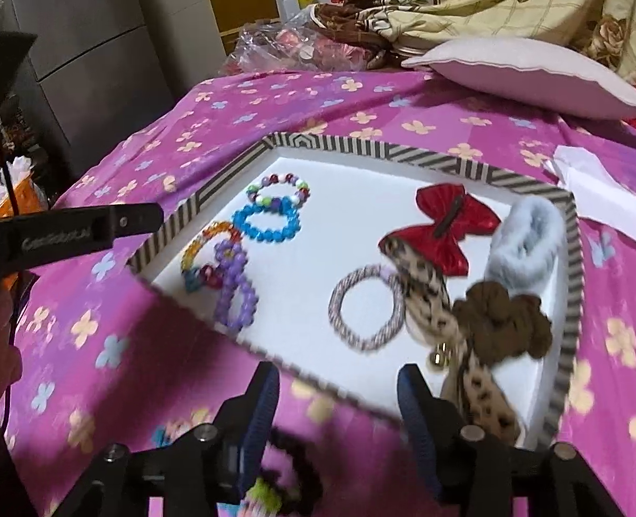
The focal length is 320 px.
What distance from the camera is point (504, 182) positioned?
0.814 ft

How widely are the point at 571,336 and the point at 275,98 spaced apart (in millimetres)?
611

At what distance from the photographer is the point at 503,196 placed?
0.842 feet

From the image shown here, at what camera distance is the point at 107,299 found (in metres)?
0.281

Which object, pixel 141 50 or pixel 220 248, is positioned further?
pixel 141 50

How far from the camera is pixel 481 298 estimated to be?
17.1cm

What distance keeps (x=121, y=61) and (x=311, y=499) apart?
151.0 cm

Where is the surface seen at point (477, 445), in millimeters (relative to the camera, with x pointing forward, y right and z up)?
(64, 40, -46)

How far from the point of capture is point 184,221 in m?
0.297

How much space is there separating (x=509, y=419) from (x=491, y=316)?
0.063m

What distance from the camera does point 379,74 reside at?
23.07 inches

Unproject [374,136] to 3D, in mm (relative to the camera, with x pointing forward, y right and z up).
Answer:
(387, 70, 157)

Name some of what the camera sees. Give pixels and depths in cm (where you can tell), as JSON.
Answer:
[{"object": "striped hair tie", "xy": [367, 309]}, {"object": "grey fluffy scrunchie", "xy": [525, 239], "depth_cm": 17.9}, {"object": "red bow", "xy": [441, 233], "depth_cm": 22.7}, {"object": "striped-rim white tray", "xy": [223, 180], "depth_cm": 32.6}, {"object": "black hair tie", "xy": [292, 480]}]

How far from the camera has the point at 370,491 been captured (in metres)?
0.136

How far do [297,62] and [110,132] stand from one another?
2.820 feet

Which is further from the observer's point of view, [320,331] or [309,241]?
[309,241]

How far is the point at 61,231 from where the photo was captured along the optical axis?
9.4 centimetres

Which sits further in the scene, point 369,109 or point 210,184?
point 369,109
